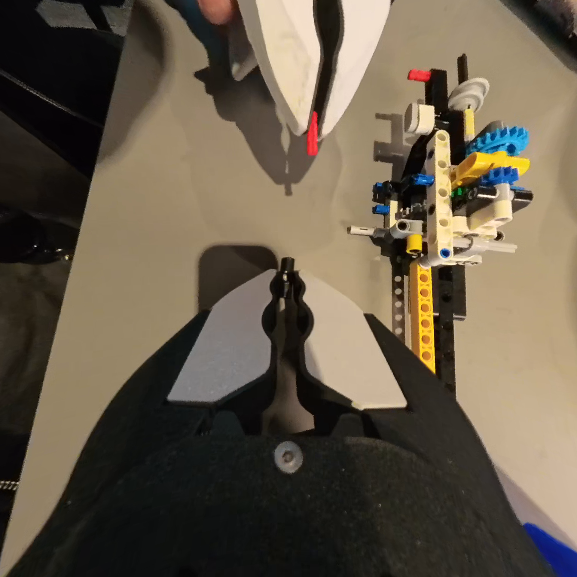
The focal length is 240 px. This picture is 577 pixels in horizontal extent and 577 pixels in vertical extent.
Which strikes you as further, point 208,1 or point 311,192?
point 311,192

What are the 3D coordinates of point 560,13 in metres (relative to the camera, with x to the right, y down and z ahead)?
(0.204, -0.206, 0.181)

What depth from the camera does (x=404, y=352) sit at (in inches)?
3.13

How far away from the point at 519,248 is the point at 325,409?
18.1cm

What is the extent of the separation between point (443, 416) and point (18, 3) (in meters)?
0.335

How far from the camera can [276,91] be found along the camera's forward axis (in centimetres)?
9.2

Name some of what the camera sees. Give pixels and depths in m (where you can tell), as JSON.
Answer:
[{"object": "black pin", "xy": [285, 278]}, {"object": "model", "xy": [443, 212], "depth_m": 0.119}]

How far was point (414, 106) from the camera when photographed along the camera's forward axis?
128mm

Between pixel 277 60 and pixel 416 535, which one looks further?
pixel 277 60

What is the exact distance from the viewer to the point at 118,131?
15.7 centimetres

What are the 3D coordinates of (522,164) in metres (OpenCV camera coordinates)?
(0.104, -0.055, 0.107)

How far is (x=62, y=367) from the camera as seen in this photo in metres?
0.130

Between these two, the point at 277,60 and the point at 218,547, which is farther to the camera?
the point at 277,60

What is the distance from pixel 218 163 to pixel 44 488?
7.84 inches

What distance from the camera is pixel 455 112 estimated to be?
129 millimetres

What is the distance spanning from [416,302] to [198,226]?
13.3 centimetres

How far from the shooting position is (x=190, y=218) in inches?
5.91

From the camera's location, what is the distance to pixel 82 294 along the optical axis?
0.451 ft
